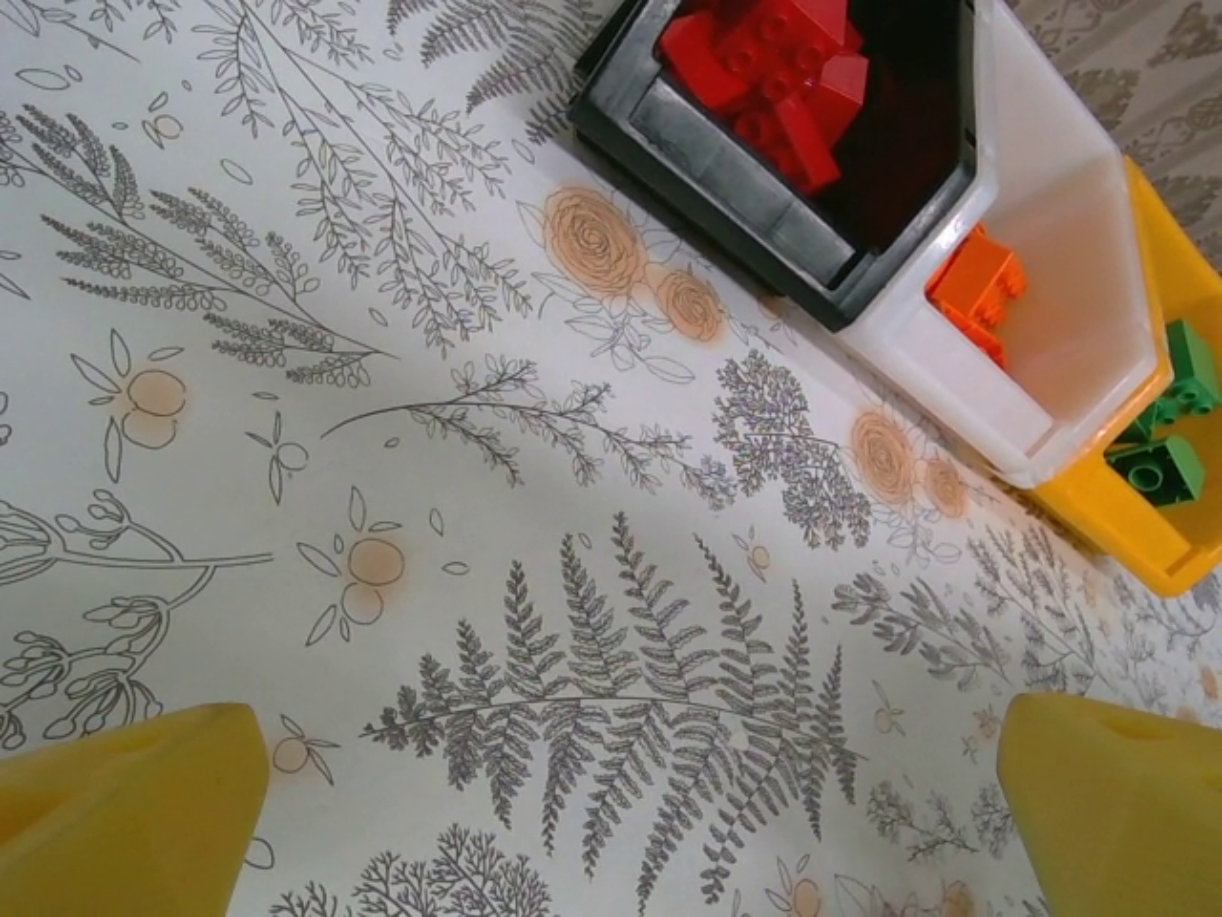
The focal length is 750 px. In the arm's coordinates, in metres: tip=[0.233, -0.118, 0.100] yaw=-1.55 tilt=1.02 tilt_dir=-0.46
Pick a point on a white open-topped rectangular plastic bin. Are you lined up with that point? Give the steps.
White open-topped rectangular plastic bin: at (1075, 335)
Spot straight below the gripper: (386, 753)
Offset right in the picture ≈ 0.262 m
Offset up in the picture ≈ 0.167 m
Picture right, in the arm's axes = (cos(yaw), sin(yaw)) = (cos(-1.55), sin(-1.55)) = (0.021, -1.000)
Picture up, in the arm's axes = (-sin(yaw), cos(yaw)) = (1.000, 0.021)
Move = offset right × picture right + offset up × picture up = 0.262 × (0.021, -1.000) + 0.167 × (1.000, 0.021) = (0.173, -0.258) m
New position = tip + move = (0.233, -0.118) + (0.173, -0.258) = (0.406, -0.376) m
Length of the move = √(0.173² + (-0.258)²) = 0.311 m
Lined up (within 0.02 m)? 0.311 ≥ 0.02, so no
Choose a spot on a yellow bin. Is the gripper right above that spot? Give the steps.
Yellow bin: at (1169, 545)
Spot straight below the gripper: (386, 753)
Offset right in the picture ≈ 0.345 m
Offset up in the picture ≈ 0.090 m
Picture right, in the arm's axes = (cos(yaw), sin(yaw)) = (cos(-1.55), sin(-1.55)) = (0.021, -1.000)
Picture up, in the arm's axes = (-sin(yaw), cos(yaw)) = (1.000, 0.021)
Move = offset right × picture right + offset up × picture up = 0.345 × (0.021, -1.000) + 0.090 × (1.000, 0.021) = (0.097, -0.343) m
New position = tip + move = (0.233, -0.118) + (0.097, -0.343) = (0.330, -0.461) m
Length of the move = √(0.097² + (-0.343)²) = 0.356 m
Lined up (within 0.02 m)? 0.356 ≥ 0.02, so no
